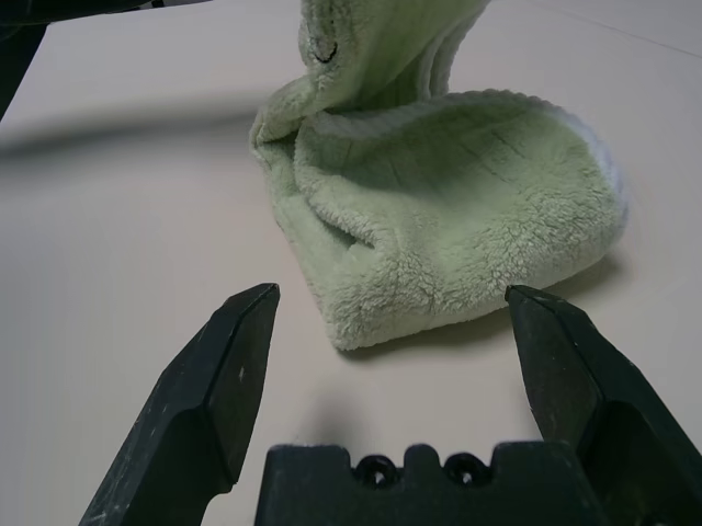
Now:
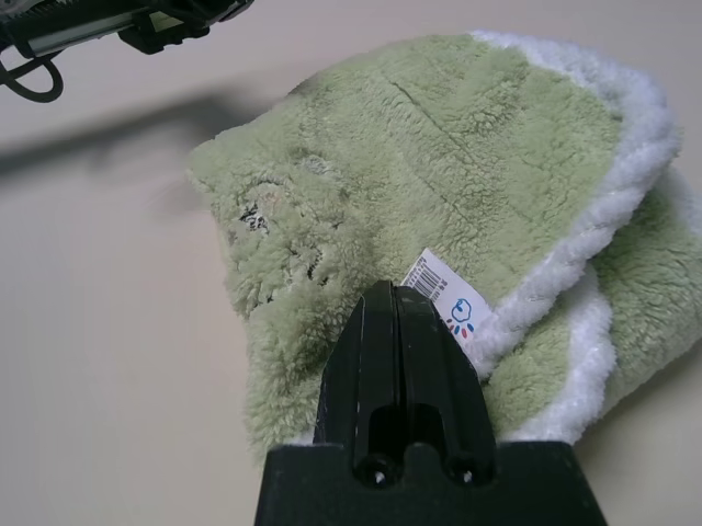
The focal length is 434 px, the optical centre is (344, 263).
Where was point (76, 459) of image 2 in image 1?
[176, 310]
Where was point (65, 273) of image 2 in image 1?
[145, 201]
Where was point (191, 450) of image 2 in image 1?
hidden
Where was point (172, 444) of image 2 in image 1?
hidden
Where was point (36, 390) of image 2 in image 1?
[138, 271]
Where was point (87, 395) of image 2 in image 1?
[177, 275]
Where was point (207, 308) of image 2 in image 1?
[261, 229]
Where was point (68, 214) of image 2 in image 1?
[140, 162]
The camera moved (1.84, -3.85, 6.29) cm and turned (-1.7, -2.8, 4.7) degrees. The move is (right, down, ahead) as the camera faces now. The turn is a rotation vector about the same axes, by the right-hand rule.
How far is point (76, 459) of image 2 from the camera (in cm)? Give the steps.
In image 1: (176, 310)
Lens distortion: small
Corrected for the turn = (176, 310) rotated by (1.7, 2.8, -4.7) degrees = (204, 309)
Parallax in y = 309 - 459 = -150 px
Pixels from centre = 309 - 263 = 46 px
Depth = (focal length * move down - pixels from centre * move ahead) / parallax = (434 * (-3.85) - 46 * 6.29) / (-150) = (-1670.9 - 289.34) / (-150) = -1960.24 / (-150) = 13.1 cm
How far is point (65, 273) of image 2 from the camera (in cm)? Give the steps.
In image 1: (145, 201)
Lens distortion: small
Corrected for the turn = (145, 201) rotated by (1.7, 2.8, -4.7) degrees = (165, 205)
Parallax in x = 165 - 65 = 100 px
Pixels from centre = 165 - 344 = -179 px
Depth = (focal length * move right - pixels from centre * move ahead) / parallax = (434 * 1.84 - (-179) * 6.29) / 100 = (798.56 - (-1125.91)) / 100 = 1924.47 / 100 = 19.2 cm
